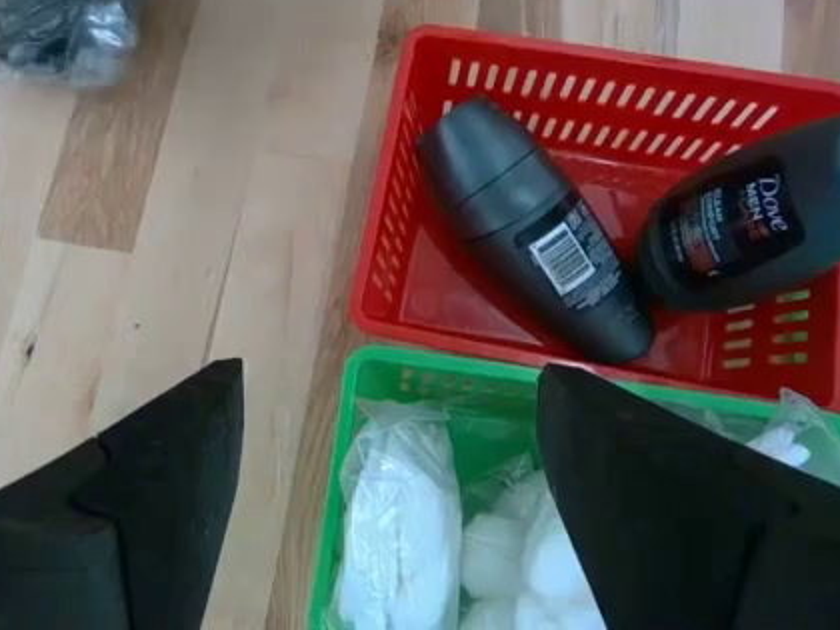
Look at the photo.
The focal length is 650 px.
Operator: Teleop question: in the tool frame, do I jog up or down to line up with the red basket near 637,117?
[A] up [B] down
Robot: A
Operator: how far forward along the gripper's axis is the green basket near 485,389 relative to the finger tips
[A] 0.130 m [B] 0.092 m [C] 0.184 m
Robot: B
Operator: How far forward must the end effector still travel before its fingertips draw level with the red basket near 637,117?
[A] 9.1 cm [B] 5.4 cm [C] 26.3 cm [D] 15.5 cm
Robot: D
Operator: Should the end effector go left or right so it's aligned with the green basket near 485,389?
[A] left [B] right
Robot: B
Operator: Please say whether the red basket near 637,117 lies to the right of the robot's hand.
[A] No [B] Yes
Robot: B
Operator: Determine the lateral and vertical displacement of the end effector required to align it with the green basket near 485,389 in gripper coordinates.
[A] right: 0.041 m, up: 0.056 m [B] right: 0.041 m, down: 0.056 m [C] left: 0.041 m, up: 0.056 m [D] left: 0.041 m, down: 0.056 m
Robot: B
